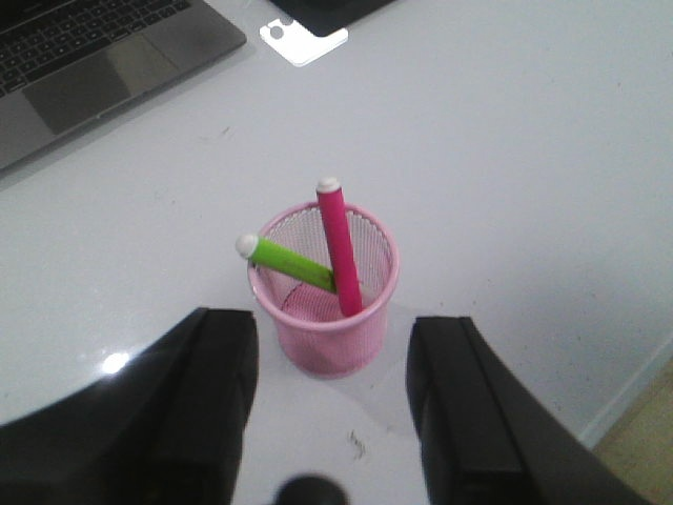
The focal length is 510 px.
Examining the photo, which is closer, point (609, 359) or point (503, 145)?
point (609, 359)

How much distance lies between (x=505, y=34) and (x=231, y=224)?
356 millimetres

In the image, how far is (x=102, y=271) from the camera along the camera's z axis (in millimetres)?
416

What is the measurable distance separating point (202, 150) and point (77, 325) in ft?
0.60

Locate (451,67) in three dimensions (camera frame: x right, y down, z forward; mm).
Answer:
(116, -164, 528)

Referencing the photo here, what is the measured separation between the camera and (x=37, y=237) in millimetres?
437

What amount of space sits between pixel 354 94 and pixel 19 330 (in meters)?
0.35

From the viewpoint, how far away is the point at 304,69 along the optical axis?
1.758 ft

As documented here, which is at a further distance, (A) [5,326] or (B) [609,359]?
(A) [5,326]

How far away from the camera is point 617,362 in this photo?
361mm

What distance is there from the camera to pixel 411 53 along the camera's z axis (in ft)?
1.78

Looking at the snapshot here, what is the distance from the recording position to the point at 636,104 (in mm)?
489

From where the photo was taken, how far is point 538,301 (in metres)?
0.39

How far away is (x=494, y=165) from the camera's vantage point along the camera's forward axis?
45.8 centimetres

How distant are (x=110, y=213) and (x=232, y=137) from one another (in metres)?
0.13

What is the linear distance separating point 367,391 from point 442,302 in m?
0.09

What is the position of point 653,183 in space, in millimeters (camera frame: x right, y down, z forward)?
(267, -39, 440)

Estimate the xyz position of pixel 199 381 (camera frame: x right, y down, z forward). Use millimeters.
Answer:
(-24, 27, 91)

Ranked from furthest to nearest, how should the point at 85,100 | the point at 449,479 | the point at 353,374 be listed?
the point at 85,100 > the point at 353,374 > the point at 449,479

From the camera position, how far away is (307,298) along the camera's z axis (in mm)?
386

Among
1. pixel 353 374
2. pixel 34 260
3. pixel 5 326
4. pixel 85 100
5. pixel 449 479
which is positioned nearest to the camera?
pixel 449 479

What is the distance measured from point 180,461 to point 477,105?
476 millimetres

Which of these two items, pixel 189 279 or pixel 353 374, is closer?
pixel 353 374
